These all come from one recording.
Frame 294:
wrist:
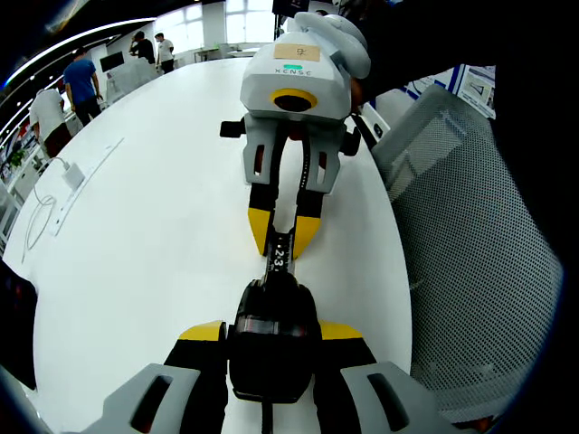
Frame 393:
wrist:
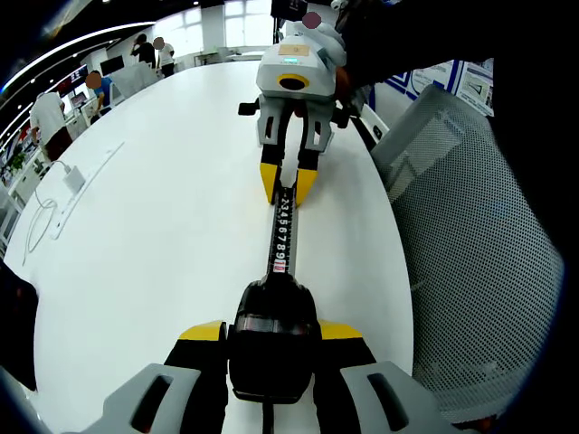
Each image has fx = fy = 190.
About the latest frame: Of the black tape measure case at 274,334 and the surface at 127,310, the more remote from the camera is the surface at 127,310.
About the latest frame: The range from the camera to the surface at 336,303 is 0.168m.
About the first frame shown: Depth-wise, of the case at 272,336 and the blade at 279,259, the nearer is the case.
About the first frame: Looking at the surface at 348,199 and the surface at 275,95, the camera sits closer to the surface at 275,95.
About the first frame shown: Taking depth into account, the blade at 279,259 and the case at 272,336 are 0.107m apart.
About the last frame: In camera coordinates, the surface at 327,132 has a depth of 0.185m.
